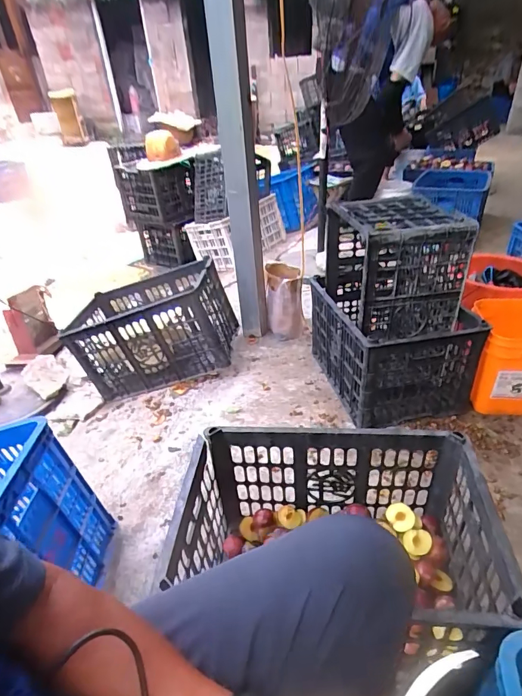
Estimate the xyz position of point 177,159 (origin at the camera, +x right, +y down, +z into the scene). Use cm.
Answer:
(-45.1, -101.9, 253.7)

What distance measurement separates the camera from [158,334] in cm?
138.6

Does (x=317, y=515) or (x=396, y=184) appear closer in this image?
(x=317, y=515)

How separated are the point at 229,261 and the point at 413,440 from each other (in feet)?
6.234

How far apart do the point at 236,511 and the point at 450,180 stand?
7.487ft

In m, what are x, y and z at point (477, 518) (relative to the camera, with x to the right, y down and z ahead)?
(0.354, 0.278, 0.642)

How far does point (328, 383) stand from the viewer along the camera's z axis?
135.9 cm

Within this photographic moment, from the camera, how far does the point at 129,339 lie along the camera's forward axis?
54.86 inches

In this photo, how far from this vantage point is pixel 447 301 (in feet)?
3.674

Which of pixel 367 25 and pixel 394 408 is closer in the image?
pixel 394 408

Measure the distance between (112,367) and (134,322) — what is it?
188mm

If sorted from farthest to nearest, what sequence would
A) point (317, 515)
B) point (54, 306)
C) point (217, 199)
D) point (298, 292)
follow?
point (217, 199)
point (54, 306)
point (298, 292)
point (317, 515)

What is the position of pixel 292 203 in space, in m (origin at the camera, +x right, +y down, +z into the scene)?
(0.203, -0.867, 2.731)

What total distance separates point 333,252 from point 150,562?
1008 mm

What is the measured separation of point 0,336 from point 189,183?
1.406 m

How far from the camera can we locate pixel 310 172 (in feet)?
9.002

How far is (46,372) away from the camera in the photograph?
62.07 inches

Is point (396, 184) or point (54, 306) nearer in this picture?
point (54, 306)

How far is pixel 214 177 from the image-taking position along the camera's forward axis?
2413mm

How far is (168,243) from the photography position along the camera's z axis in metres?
2.718

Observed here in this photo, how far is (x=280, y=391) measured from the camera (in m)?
1.357

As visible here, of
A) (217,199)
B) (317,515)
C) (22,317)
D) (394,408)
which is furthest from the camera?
(217,199)

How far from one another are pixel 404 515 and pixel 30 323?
1.631 metres
